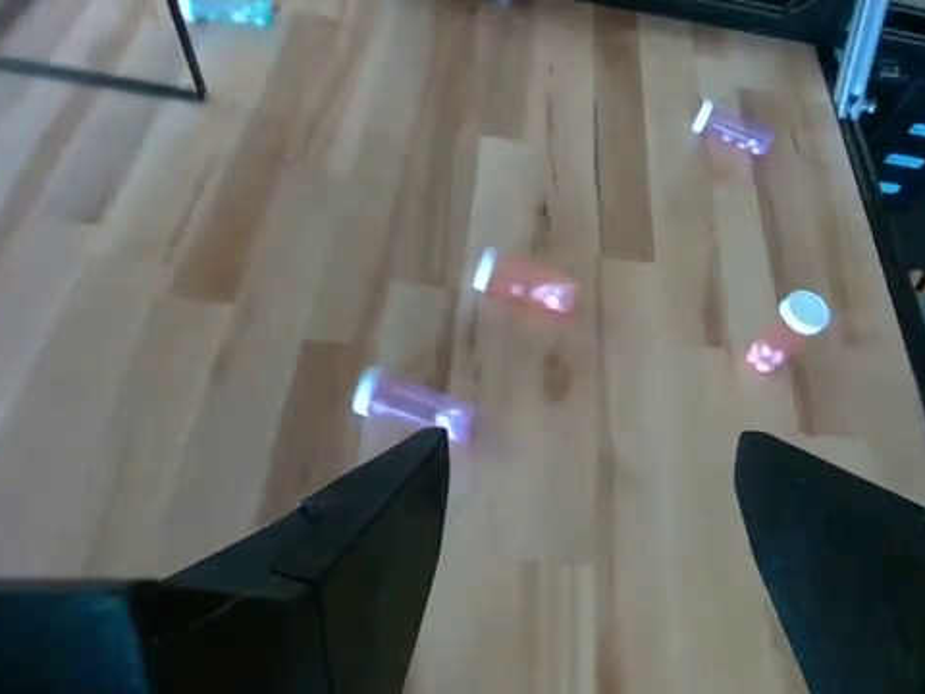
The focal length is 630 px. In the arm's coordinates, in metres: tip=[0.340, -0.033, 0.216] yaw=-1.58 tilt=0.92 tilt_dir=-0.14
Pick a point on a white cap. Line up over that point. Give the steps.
White cap: pixel (802, 307)
Where the gripper would land: (491, 641)
Gap right in the picture ≈ 0.169 m
Gap up in the picture ≈ 0.174 m
Picture right, in the arm's axes = (cos(yaw), sin(yaw)) = (cos(-1.58), sin(-1.58)) = (-0.009, -1.000)
Picture up, in the arm's axes = (-sin(yaw), cos(yaw)) = (1.000, -0.009)
Move = gap right · picture right + gap up · picture up = 0.169 · (-0.009, -1.000) + 0.174 · (1.000, -0.009) = (0.172, -0.171) m
Target = tip + move = (0.340, -0.033) + (0.172, -0.171) = (0.512, -0.204) m
Distance to move = √(0.172² + (-0.171)²) = 0.243 m
Lined up already (within 0.02 m)? 0.243 ≥ 0.02, so no
